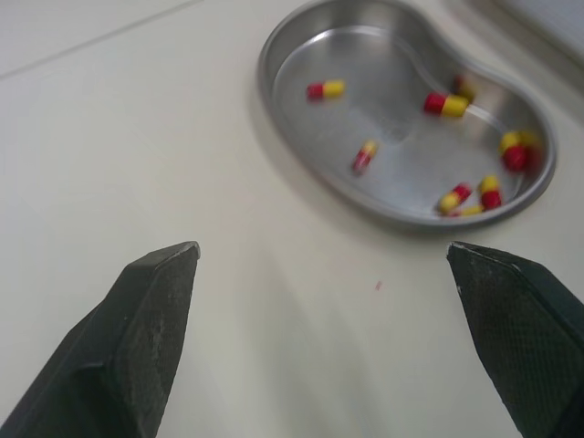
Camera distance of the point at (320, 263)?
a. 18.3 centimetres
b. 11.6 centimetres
a
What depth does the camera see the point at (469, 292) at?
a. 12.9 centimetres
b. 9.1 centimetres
b
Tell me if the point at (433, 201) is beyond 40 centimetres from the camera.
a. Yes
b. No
b
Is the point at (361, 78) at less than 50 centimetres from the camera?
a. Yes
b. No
a
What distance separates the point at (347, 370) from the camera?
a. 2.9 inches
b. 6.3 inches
b
